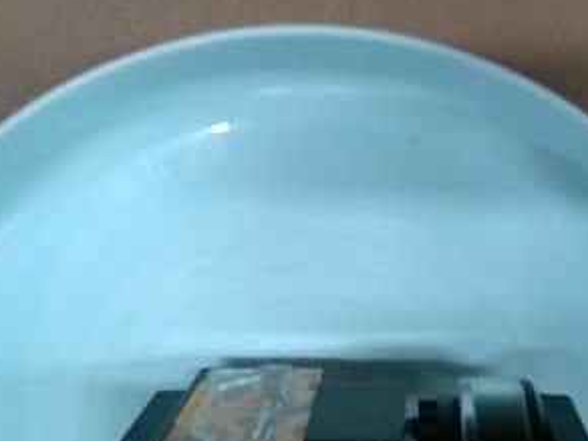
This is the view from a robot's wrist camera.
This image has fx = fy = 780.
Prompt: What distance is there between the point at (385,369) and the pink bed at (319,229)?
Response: No pink bed in view, so I can't say.

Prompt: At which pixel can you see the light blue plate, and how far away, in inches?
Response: (284,210), 6.4 inches

